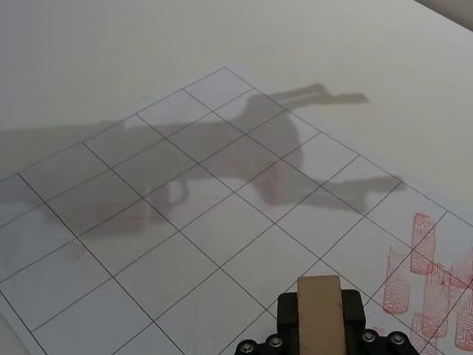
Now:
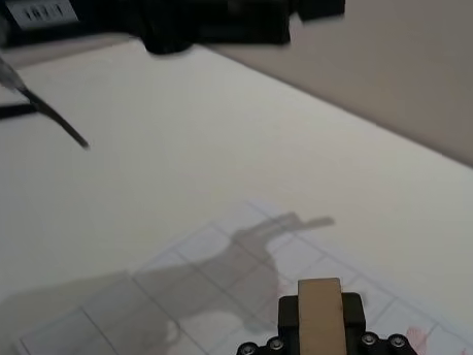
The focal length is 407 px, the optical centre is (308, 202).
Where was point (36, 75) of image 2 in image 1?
out of view
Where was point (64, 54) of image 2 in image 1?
out of view
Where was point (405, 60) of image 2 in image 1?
out of view
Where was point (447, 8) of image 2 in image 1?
out of view
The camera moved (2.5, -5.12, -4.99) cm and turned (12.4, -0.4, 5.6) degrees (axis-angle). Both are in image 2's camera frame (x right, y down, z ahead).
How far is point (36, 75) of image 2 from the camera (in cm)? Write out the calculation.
In image 1: out of view, so can't triangulate
Estimated depth ≈ 64.0 cm
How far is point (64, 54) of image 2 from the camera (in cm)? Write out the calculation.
In image 1: out of view, so can't triangulate
Estimated depth ≈ 68.4 cm
